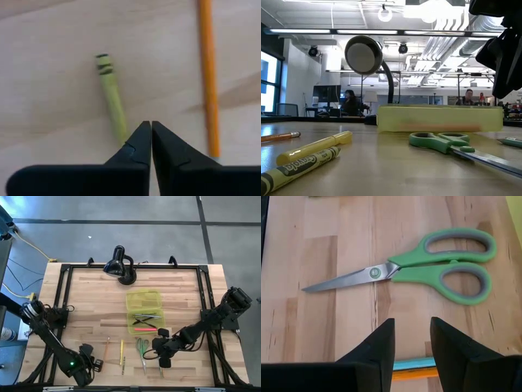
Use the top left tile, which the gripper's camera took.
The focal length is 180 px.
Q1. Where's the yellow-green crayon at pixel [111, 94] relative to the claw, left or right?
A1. left

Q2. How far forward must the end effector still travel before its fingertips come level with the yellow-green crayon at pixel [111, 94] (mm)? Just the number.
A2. 20

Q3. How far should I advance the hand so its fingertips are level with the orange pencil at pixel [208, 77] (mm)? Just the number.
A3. 35

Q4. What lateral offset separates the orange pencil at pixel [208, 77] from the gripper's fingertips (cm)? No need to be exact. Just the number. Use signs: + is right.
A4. 4

